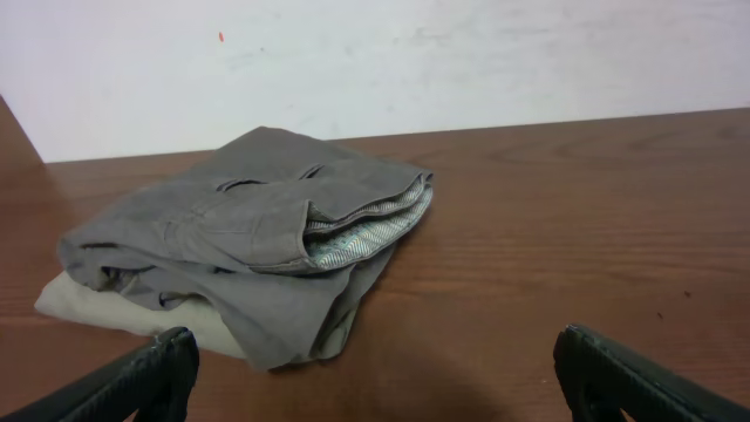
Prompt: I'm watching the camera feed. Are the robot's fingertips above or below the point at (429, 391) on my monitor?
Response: Above.

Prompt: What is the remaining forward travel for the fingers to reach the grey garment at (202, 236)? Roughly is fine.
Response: Approx. 0.15 m.

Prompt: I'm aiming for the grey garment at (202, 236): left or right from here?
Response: Left.

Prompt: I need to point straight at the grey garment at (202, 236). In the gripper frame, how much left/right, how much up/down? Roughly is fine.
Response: Left 0.12 m / down 0.05 m.

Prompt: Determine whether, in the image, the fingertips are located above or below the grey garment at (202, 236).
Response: Below.

